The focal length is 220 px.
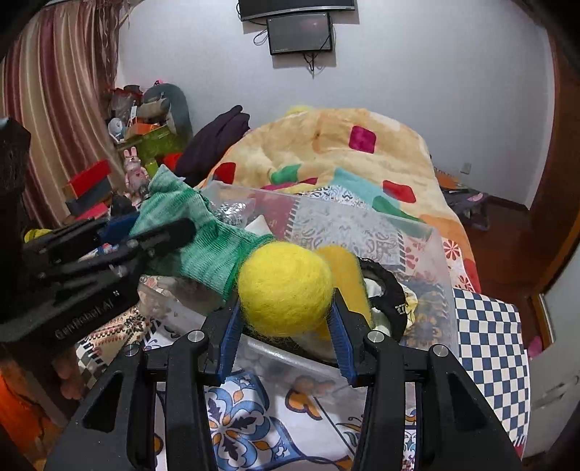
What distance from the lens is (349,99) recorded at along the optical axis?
1.20 metres

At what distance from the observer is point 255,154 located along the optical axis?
702 mm

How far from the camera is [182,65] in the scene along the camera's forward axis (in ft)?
3.96

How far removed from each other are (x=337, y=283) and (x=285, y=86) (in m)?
1.53

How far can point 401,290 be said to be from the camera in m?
0.15

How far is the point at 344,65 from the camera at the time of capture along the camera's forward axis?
1045mm

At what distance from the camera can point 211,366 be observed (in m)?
0.06

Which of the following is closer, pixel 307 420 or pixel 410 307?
pixel 307 420

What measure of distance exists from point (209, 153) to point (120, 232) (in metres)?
0.74

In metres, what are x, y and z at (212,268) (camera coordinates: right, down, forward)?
(-0.043, 0.017, 0.132)

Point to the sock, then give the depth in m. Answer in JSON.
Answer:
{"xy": [203, 246], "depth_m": 0.141}

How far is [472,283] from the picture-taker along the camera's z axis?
0.27 meters

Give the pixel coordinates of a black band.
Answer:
(390, 290)

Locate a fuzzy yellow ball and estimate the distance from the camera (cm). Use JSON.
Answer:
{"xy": [285, 288], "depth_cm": 9.1}

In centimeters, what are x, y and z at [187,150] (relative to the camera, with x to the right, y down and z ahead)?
(-39.8, -37.2, 81.9)

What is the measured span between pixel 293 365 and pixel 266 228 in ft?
0.42

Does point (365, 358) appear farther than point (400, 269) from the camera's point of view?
No

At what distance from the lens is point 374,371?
0.06 m

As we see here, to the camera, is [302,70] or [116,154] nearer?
[302,70]

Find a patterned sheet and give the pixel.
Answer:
(486,326)

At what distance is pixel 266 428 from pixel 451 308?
0.15 metres
